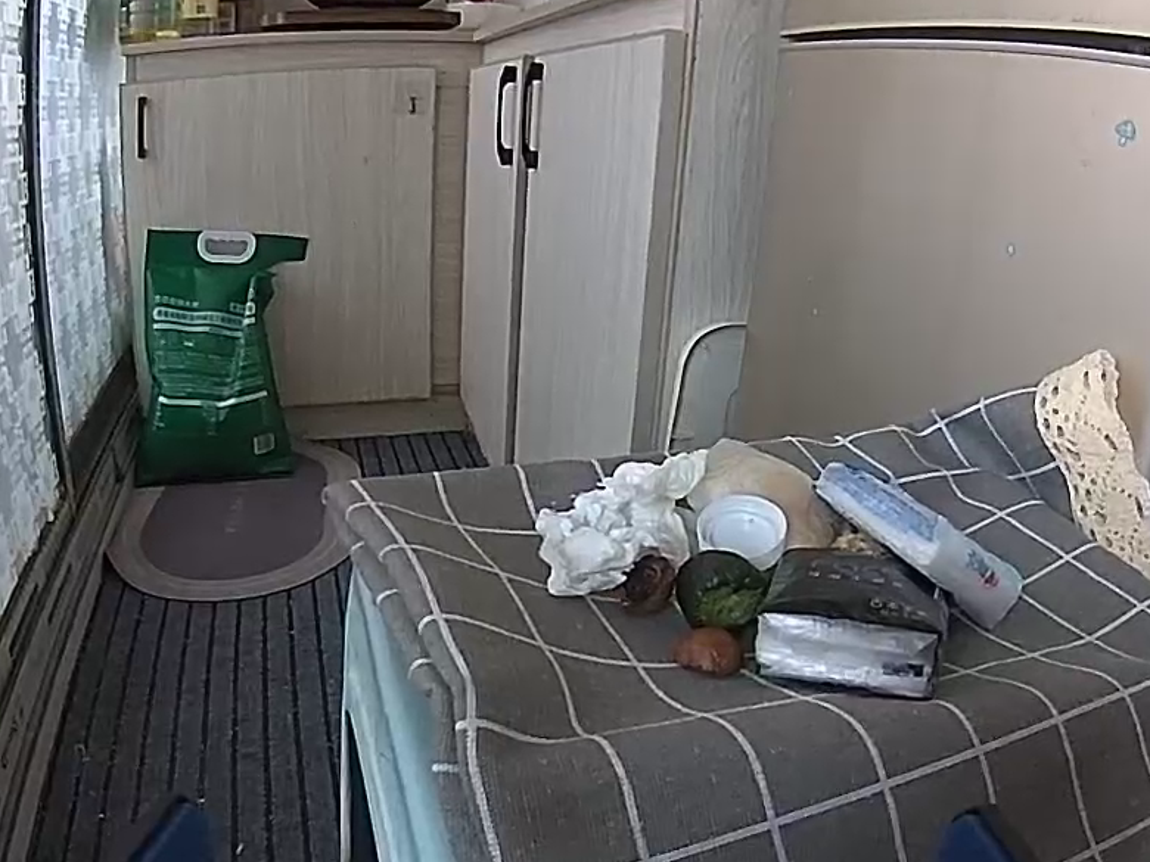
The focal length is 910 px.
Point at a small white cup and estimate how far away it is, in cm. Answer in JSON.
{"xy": [743, 525], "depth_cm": 30.8}
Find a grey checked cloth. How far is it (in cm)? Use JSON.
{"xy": [770, 797], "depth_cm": 20.3}
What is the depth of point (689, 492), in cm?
32.1
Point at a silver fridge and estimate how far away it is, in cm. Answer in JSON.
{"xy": [1020, 16], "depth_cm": 35.4}
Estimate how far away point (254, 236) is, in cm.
136.4
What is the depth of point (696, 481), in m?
0.322
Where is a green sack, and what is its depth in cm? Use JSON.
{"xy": [217, 355], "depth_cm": 134.0}
